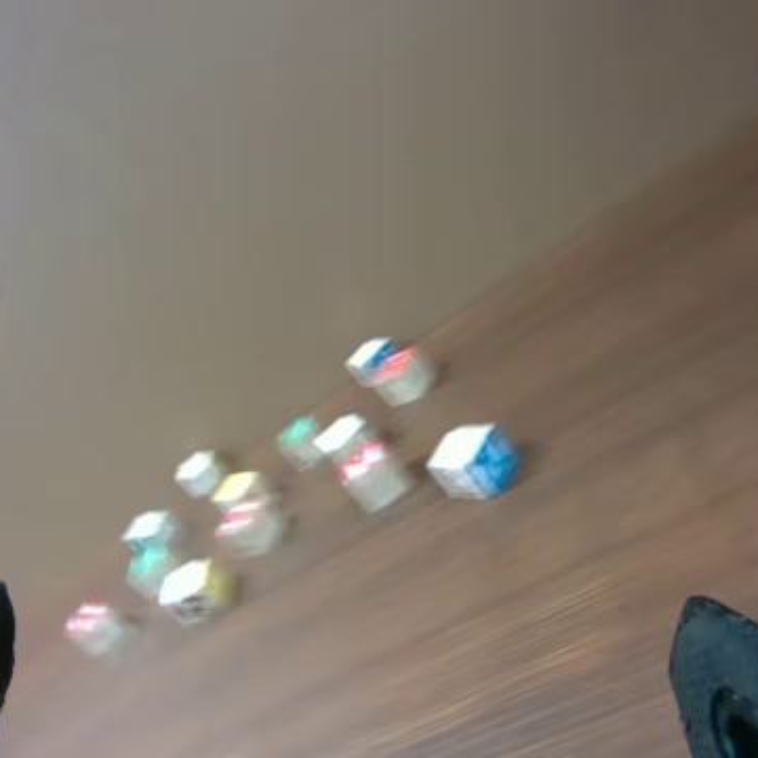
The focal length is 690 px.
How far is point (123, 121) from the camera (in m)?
0.546
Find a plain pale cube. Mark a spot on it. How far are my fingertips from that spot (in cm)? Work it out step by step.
Where the fingertips would meet: pixel (341, 627), depth ≈ 9.5 cm
Plain pale cube: pixel (196, 588), depth ≈ 48.5 cm
Ahead = object depth − fingertip depth = 48.5 − 9.5 = 39.0 cm
Right of the fingertips ≈ -10.4 cm
Down from the fingertips ≈ 11.5 cm
Distance = √(ahead² + right² + down²) = √(39.0² + (-10.4)² + 11.5²) = 42.0 cm
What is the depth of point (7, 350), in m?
0.642
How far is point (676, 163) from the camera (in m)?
0.564
